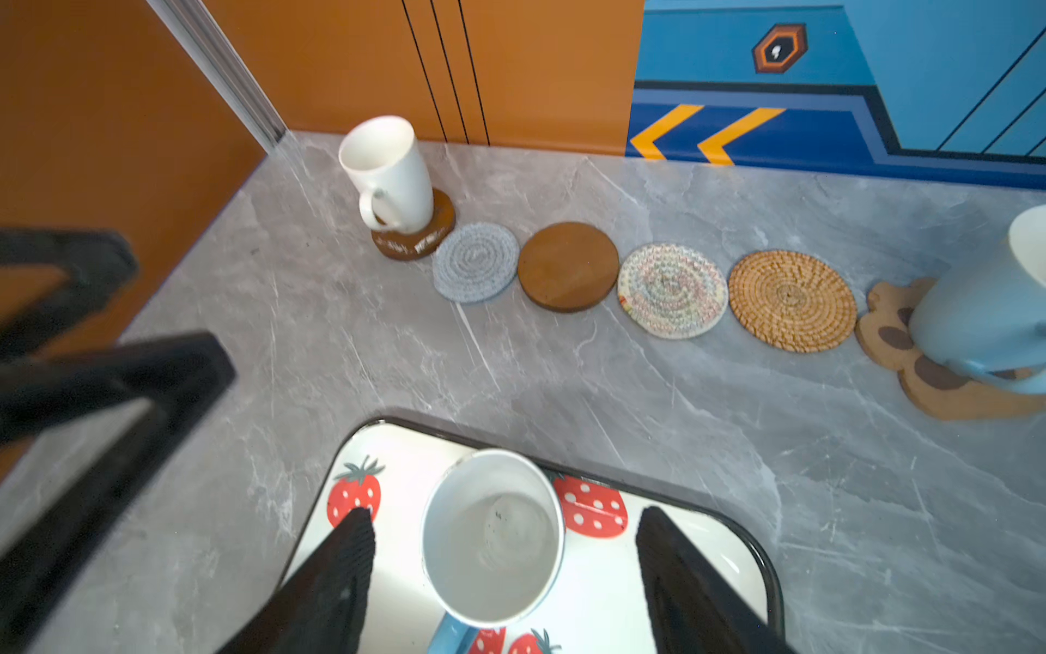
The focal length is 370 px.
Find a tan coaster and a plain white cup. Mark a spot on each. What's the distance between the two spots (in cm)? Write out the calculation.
Tan coaster: pixel (793, 303), depth: about 34.8 cm
Plain white cup: pixel (379, 144), depth: about 41.4 cm
Difference in the image plane: about 45.0 cm
Depth difference = 41.4 - 34.8 = 6.6 cm
Total distance = sqrt(difference in the image plane^2 + depth difference^2) = sqrt(45.0^2 + 6.6^2) = 45.5 cm
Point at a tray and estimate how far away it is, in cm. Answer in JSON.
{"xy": [594, 616], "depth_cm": 26.4}
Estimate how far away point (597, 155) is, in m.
0.49
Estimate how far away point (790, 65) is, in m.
0.37
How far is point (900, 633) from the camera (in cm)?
23.8
